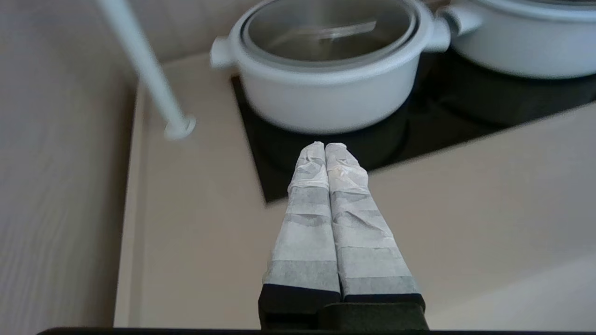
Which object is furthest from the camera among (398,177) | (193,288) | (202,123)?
(202,123)

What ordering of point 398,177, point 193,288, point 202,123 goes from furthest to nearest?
point 202,123
point 398,177
point 193,288

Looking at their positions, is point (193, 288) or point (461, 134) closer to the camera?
point (193, 288)

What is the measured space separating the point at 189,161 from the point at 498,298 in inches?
18.31

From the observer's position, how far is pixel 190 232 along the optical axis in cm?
42.0

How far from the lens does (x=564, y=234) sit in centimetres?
38.6

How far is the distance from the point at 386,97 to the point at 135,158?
0.409 metres

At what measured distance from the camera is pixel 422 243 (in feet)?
1.268

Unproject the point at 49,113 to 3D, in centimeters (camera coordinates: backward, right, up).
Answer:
(-39.7, -32.3, 7.0)

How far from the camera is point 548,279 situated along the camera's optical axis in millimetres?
350

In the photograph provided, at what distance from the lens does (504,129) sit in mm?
503

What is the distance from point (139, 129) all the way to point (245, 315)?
1.196 feet

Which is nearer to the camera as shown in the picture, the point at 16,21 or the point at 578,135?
the point at 16,21

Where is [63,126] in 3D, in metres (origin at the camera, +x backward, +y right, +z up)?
(-0.415, -0.319, 0.056)

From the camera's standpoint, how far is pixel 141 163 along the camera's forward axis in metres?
0.490

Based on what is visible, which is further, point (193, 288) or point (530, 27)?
point (530, 27)

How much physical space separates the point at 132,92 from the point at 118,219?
1.061ft

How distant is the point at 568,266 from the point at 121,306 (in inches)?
20.42

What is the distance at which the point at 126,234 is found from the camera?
1.295ft

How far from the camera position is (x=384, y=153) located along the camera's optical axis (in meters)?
0.488

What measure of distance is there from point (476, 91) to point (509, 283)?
0.362 metres

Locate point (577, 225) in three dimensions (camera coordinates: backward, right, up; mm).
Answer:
(-393, 363, -75)

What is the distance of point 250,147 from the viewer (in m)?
0.514
